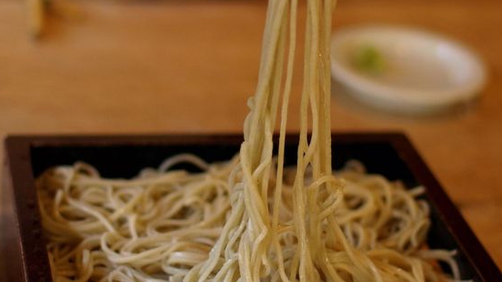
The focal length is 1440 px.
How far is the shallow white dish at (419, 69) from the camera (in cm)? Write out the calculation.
Endpoints: (331, 60), (487, 82)
Actual size: about 10.9 cm
Size in pixels = sqrt((487 - 331)^2 + (82 - 60)^2) = 158 px
Distance from the camera = focal length * actual size / size in pixels = 1440 * 10.9 / 158 = 99.3 cm
